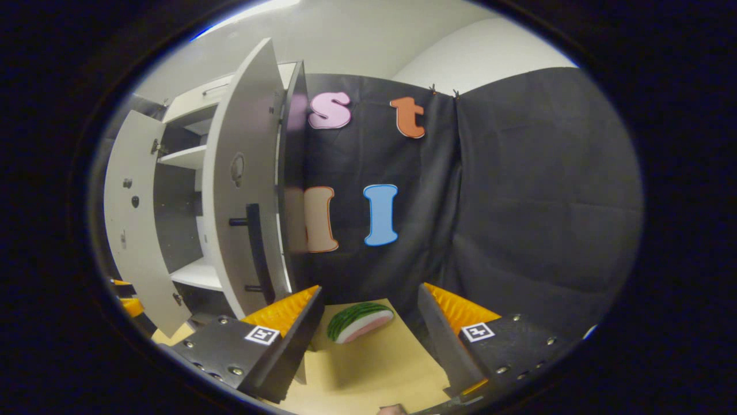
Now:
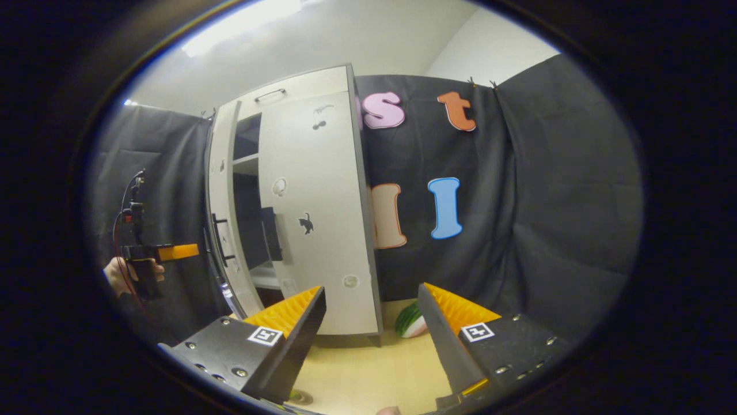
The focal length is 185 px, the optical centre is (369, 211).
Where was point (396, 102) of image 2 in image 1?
[345, 103]
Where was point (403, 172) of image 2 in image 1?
[339, 176]
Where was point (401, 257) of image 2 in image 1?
[331, 262]
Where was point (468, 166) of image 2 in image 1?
[409, 174]
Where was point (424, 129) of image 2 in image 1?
[368, 133]
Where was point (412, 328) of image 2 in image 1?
[344, 334]
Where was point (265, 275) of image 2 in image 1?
[201, 275]
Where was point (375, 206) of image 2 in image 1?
[306, 209]
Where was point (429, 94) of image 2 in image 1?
[382, 98]
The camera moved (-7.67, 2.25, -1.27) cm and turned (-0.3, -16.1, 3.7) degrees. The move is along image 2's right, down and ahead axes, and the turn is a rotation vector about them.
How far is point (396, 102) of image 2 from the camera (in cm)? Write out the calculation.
In image 1: (345, 103)
Lens distortion: too large to triangulate
Estimated depth ~ 79.5 cm
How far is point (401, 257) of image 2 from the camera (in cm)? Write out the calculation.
In image 1: (331, 262)
Lens distortion: too large to triangulate
Estimated depth ~ 89.5 cm
